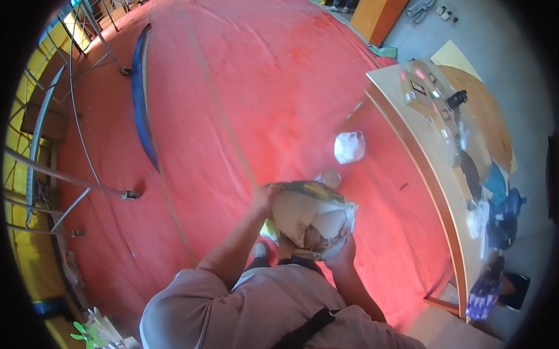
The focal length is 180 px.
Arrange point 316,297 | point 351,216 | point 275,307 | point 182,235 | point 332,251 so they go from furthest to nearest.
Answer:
point 182,235 > point 351,216 > point 332,251 > point 316,297 > point 275,307

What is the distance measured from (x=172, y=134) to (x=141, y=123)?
0.392m

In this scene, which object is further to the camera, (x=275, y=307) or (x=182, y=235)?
(x=182, y=235)

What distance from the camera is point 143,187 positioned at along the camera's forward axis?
50.98 inches

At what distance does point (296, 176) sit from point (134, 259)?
1721mm

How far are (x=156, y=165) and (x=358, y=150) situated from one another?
1775 millimetres

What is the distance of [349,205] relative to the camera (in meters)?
0.554

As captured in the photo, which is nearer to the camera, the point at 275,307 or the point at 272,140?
the point at 275,307

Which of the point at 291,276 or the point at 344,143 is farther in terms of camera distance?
the point at 344,143

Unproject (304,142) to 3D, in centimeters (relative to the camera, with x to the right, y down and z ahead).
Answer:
(20.8, -27.0, 149.2)

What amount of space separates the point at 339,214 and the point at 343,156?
94.2 cm

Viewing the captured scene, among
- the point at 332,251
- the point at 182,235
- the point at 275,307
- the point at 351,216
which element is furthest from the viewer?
the point at 182,235

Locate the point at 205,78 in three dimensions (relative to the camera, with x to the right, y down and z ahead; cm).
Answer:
(-78.8, -102.9, 163.4)

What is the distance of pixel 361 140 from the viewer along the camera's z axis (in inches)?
56.96

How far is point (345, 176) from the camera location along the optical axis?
144.6cm

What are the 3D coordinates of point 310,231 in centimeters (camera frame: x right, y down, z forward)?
(9.9, 18.3, 55.8)

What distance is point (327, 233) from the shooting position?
54.7cm

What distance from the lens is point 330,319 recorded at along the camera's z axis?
0.188 metres

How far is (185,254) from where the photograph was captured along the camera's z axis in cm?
119.5

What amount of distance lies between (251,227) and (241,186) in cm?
95.0

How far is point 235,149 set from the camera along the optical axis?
1.443 m

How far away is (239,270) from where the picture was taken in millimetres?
398

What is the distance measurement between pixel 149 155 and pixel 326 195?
1590 millimetres
